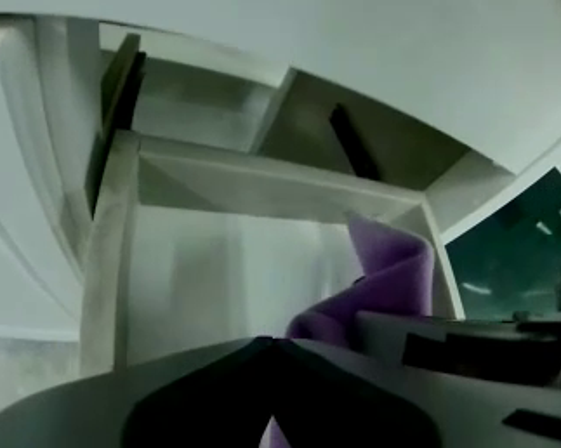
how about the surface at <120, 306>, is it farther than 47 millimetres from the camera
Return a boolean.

true

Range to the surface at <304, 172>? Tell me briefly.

The camera sees the surface at <304, 172> at a depth of 168 millimetres.

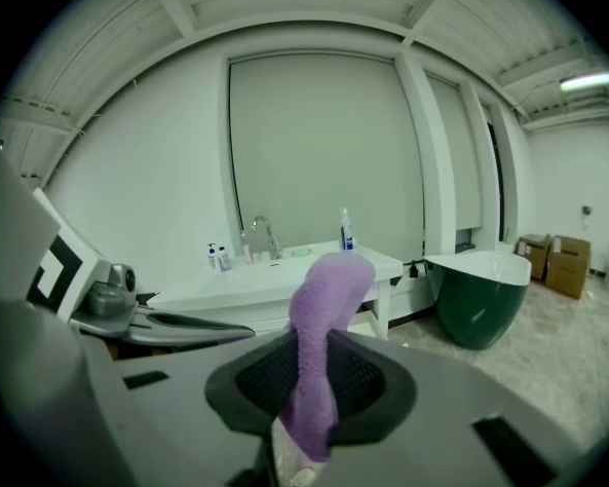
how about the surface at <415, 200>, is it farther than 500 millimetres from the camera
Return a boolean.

true

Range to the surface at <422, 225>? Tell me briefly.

The camera sees the surface at <422, 225> at a depth of 1206 millimetres.

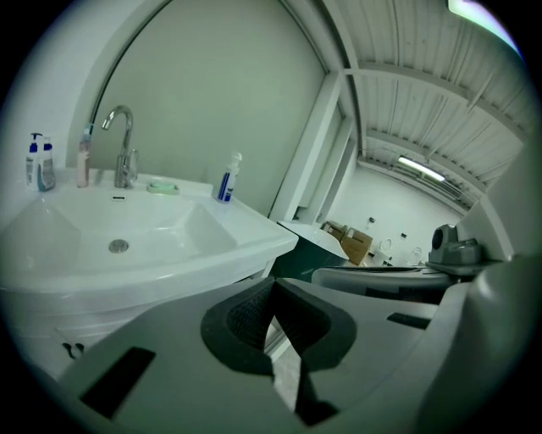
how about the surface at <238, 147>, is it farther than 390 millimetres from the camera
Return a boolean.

true

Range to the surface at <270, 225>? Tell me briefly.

The camera sees the surface at <270, 225> at a depth of 485 millimetres.

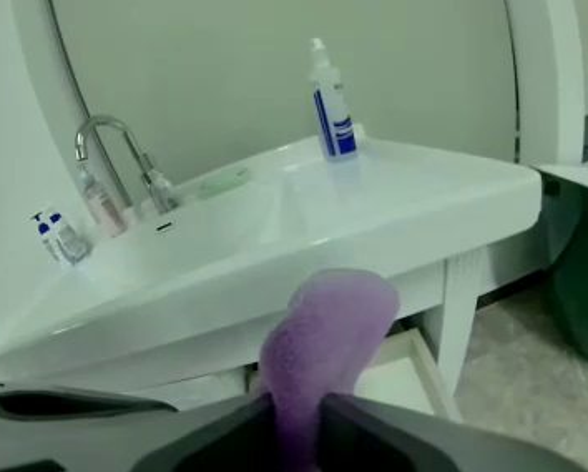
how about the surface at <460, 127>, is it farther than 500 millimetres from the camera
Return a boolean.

true

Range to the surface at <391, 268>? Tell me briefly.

The camera sees the surface at <391, 268> at a depth of 178 millimetres.

